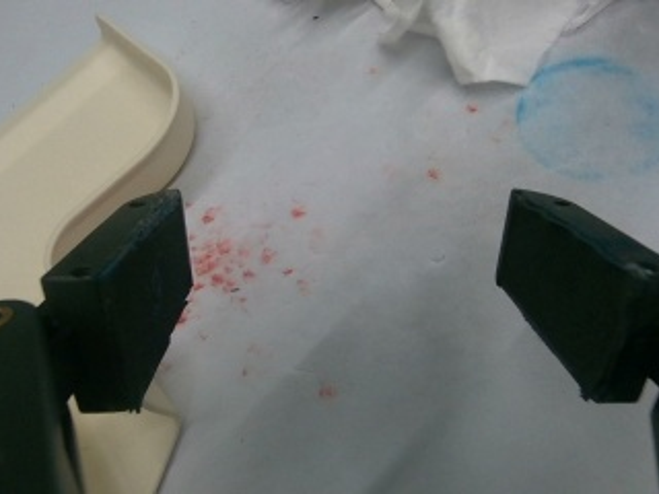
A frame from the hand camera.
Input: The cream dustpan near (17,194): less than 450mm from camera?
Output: Yes
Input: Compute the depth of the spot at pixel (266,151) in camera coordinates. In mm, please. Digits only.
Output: 164
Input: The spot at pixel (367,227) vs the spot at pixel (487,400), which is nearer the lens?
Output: spot at pixel (487,400)
